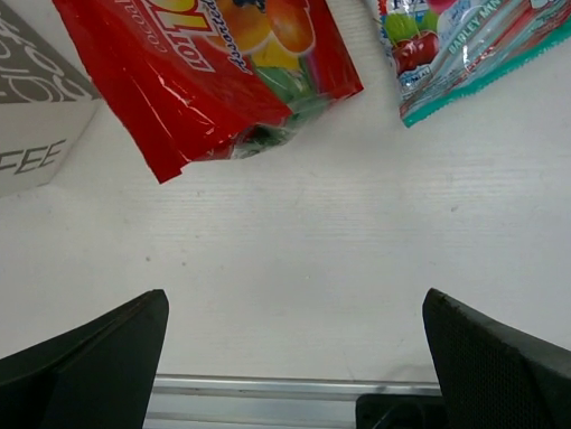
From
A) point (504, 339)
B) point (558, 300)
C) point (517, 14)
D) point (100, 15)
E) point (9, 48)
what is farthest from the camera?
point (558, 300)

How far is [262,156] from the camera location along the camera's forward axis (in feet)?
1.09

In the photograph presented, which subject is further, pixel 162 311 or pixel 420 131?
pixel 420 131

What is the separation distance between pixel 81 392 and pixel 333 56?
23.0 cm

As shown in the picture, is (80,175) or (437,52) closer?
(437,52)

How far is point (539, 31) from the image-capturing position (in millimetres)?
254

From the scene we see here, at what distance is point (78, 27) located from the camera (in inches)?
6.70

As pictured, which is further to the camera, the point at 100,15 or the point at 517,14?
the point at 517,14

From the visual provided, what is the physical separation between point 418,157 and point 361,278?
0.10 meters

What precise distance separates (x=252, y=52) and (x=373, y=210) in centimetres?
15.9

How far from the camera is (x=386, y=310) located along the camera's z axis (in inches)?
13.64

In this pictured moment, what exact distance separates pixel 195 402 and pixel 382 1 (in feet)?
1.18

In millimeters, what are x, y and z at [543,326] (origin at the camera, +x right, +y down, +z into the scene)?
(197, 86, 325)

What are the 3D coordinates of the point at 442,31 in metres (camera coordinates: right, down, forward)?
(0.092, -0.106, 0.258)

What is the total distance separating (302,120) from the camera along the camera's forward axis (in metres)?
0.23

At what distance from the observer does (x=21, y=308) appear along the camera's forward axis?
1.367ft

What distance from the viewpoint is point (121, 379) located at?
0.11 m

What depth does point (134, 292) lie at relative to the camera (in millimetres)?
387

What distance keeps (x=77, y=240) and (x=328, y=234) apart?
21.7 cm

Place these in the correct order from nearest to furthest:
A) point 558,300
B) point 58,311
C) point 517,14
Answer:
1. point 517,14
2. point 558,300
3. point 58,311

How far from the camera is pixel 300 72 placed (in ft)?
0.77

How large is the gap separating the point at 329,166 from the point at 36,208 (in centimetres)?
25.5

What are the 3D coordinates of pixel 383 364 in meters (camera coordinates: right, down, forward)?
(0.082, 0.126, 0.360)
